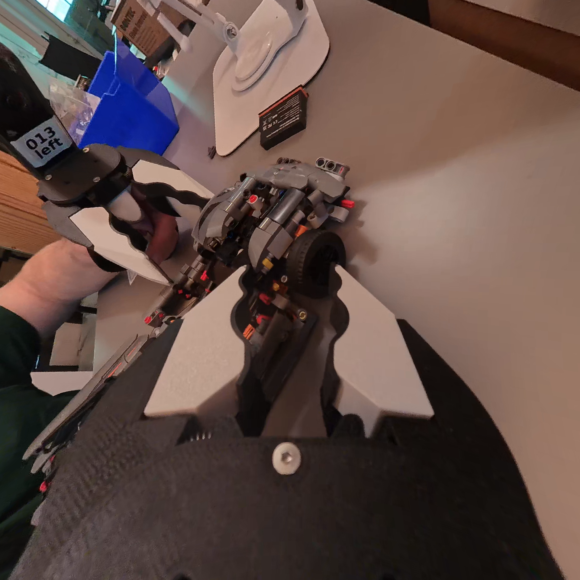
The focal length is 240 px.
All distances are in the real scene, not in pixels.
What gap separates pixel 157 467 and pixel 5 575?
1.607 ft

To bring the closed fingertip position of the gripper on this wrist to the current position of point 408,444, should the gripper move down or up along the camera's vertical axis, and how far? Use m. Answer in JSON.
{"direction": "down", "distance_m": 0.050}

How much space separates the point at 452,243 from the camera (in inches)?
5.35

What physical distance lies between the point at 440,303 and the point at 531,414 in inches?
2.28

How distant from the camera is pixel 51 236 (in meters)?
0.67

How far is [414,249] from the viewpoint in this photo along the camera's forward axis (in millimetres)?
147

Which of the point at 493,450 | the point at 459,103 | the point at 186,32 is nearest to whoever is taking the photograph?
the point at 493,450

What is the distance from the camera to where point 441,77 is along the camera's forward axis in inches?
6.44

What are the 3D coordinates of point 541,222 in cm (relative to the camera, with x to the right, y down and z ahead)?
(12.0, -3.2, 11.6)

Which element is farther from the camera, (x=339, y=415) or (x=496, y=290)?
(x=339, y=415)

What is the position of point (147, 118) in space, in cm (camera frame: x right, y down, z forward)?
(-23.0, -27.6, 39.1)

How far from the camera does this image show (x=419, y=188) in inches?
6.09

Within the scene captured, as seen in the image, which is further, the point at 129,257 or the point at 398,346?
the point at 129,257

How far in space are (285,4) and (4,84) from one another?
0.816 feet

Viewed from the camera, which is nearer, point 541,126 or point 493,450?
point 493,450

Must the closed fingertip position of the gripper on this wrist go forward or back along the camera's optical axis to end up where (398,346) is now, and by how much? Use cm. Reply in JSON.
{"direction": "back", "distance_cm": 7.2}

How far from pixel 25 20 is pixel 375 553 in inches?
235.58

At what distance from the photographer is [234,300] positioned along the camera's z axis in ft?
0.33

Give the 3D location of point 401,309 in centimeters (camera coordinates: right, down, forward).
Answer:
(6.6, 1.1, 14.4)

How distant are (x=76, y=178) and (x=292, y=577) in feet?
0.95

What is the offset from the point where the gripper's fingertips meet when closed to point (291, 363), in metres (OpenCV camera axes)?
(0.001, 0.065, 0.015)

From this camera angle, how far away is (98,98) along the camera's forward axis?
0.46 meters

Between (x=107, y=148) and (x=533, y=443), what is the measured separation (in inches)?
13.95

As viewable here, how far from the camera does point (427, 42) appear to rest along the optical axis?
0.575 feet

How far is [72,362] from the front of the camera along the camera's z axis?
7.508ft

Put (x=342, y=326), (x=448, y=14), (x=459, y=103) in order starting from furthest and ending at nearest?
(x=448, y=14) > (x=459, y=103) > (x=342, y=326)

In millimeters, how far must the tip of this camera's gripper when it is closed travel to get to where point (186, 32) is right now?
806
